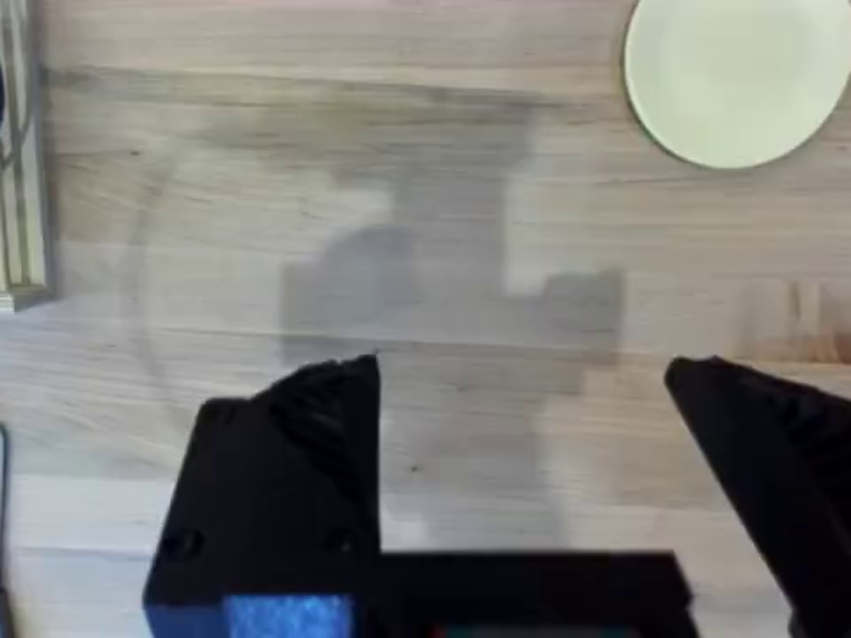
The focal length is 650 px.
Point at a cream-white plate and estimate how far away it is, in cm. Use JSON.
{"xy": [734, 62], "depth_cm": 33.4}
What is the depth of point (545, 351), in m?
0.366
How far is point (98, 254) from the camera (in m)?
0.360
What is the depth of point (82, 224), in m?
0.357
